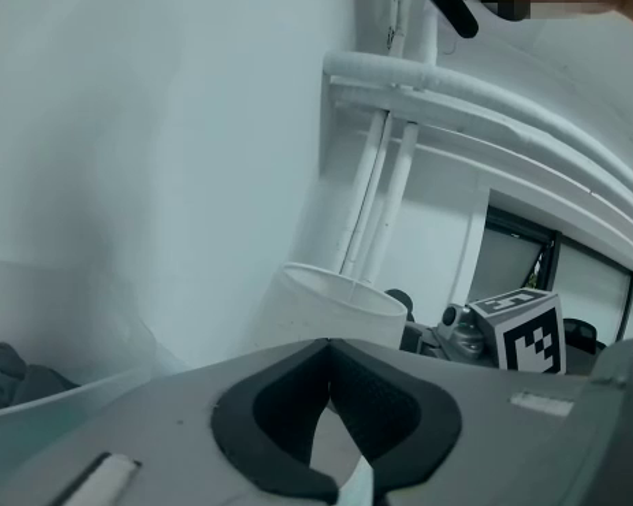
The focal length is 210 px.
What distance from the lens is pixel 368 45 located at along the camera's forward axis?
1102mm

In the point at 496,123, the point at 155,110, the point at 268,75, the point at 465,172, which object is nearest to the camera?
the point at 155,110

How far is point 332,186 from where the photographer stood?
1.34 meters

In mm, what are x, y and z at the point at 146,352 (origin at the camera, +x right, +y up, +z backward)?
(-211, -130, -208)

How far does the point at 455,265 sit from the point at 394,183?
0.65 m

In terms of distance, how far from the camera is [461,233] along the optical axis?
114.0 cm

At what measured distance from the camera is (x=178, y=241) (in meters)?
0.47

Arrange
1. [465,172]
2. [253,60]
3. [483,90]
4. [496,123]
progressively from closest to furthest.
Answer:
1. [253,60]
2. [483,90]
3. [496,123]
4. [465,172]

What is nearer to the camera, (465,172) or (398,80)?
(398,80)

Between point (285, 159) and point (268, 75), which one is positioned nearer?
point (268, 75)

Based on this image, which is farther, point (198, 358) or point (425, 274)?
point (425, 274)

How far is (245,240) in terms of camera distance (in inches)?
30.09

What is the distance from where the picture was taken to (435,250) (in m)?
1.18

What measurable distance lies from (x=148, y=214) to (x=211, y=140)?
0.24 m

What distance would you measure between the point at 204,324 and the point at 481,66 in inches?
90.35

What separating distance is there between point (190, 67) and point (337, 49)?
3.372 feet

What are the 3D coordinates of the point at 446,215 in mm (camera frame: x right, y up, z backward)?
(824, 224, -1165)

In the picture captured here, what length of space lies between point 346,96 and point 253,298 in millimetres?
1227

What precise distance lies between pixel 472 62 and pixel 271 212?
181.0 cm

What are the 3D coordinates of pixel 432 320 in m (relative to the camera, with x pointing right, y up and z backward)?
(0.710, -0.430, -1.160)

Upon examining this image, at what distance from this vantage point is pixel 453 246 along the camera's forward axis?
3.779ft

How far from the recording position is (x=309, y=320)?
13.6 centimetres

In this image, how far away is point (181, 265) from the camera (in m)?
0.50
